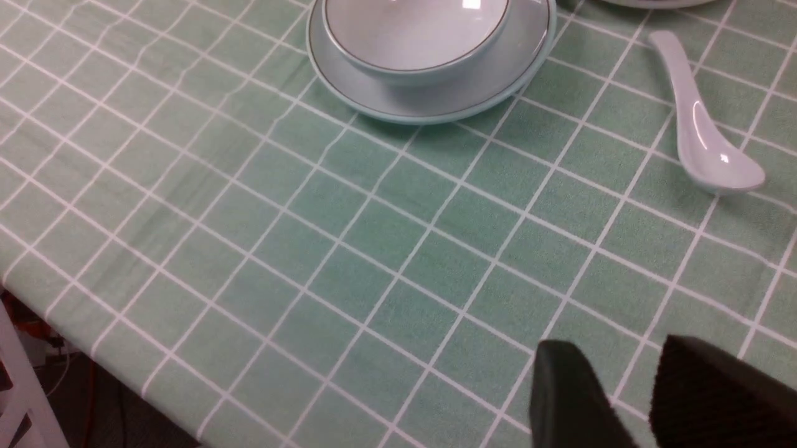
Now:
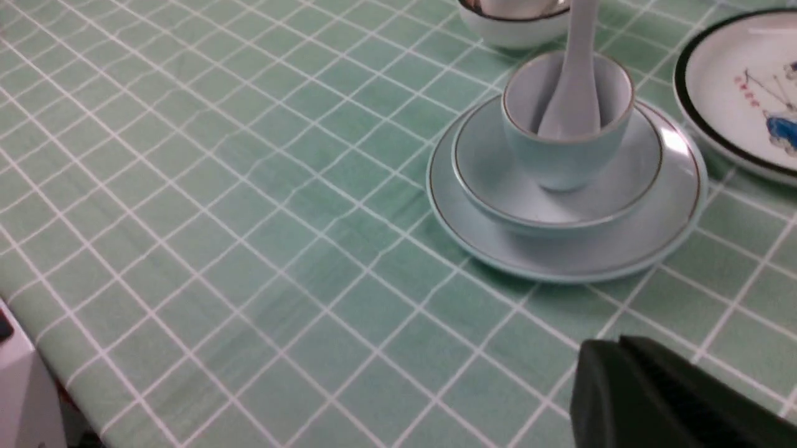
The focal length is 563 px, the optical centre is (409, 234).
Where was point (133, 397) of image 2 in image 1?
[67, 281]
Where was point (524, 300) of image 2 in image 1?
[407, 145]
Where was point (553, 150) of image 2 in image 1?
out of view
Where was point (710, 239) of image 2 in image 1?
[564, 67]
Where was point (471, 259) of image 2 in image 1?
[358, 115]
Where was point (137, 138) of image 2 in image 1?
[18, 41]
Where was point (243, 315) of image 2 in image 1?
[155, 195]
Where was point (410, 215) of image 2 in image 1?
[299, 81]
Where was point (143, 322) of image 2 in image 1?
[63, 215]
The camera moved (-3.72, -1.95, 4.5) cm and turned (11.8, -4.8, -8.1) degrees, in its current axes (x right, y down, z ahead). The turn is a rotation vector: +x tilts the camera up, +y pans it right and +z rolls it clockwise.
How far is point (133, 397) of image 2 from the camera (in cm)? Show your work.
In image 1: (67, 281)
Lens distortion: small
Without the rotation = (67, 281) rotated by (-11.8, 4.8, 8.1) degrees = (109, 351)
Shift in y = 351 − 397 = -46 px
Pixels from centre = 351 − 234 = 117 px
Depth = (focal length × move down − pixels from centre × move ahead) ÷ shift = (563 × (-1.95) − 117 × 4.5) ÷ (-46) = (-1097.85 − 526.5) ÷ (-46) = -1624.35 ÷ (-46) = 35.3 cm
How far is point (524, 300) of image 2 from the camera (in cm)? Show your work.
In image 1: (407, 145)
Lens distortion: small
Without the rotation = (407, 145) rotated by (-11.8, 4.8, 8.1) degrees = (458, 265)
Shift in x = 458 − 524 = -66 px
Pixels from centre = 458 − 409 = 49 px
Depth = (focal length × move right − pixels from centre × move ahead) ÷ shift = (563 × (-3.72) − 49 × 4.5) ÷ (-66) = (-2094.36 − 220.5) ÷ (-66) = -2314.86 ÷ (-66) = 35.1 cm
